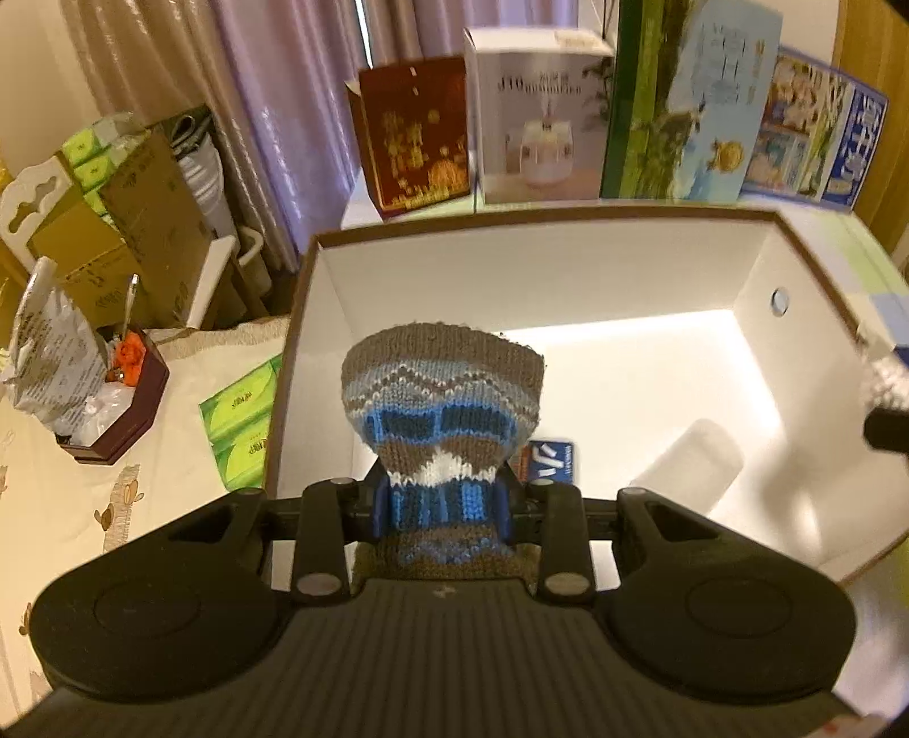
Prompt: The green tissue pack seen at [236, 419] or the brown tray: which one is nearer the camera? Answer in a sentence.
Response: The green tissue pack is in front.

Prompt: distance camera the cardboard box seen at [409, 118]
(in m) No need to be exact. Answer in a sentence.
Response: That's 0.36m.

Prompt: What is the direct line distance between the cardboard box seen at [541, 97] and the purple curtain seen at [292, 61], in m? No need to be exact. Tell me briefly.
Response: Approximately 1.11m.

